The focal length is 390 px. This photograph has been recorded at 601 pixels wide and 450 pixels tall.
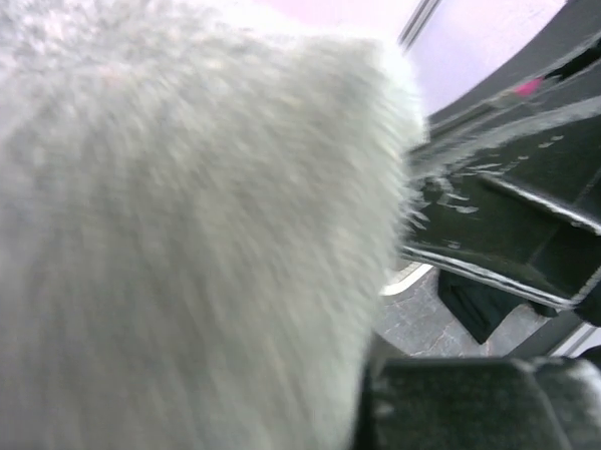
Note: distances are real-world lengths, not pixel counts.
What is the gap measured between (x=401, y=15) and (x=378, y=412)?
1.014 metres

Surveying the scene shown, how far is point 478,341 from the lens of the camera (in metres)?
0.560

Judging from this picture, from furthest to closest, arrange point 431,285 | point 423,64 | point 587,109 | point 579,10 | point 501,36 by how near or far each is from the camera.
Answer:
1. point 423,64
2. point 501,36
3. point 431,285
4. point 579,10
5. point 587,109

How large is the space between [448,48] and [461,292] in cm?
58.7

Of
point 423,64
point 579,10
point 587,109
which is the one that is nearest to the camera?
point 587,109

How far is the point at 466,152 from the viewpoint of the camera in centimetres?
8.1

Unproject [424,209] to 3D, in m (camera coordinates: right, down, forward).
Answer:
(0.028, -0.003, 0.087)

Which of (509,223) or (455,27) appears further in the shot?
(455,27)

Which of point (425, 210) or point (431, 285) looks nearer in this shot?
point (425, 210)

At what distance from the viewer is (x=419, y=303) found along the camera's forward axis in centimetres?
56.2

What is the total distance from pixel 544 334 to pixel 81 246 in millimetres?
751

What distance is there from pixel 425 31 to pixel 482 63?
0.560ft

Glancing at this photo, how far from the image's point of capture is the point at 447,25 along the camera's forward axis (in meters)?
0.870

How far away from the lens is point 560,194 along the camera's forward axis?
101 mm

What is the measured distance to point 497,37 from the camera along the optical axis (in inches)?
31.11

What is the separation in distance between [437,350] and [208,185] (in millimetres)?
540

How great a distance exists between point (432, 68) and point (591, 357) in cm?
69.8

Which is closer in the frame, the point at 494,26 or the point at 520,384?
the point at 520,384

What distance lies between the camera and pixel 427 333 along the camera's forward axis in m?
0.534

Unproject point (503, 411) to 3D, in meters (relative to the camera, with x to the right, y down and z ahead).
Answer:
(0.016, 0.015, 0.030)

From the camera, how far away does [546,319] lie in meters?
0.657

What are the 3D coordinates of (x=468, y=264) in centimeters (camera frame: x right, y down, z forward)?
(4.2, 1.0, 9.7)

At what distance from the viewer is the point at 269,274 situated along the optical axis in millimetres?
52
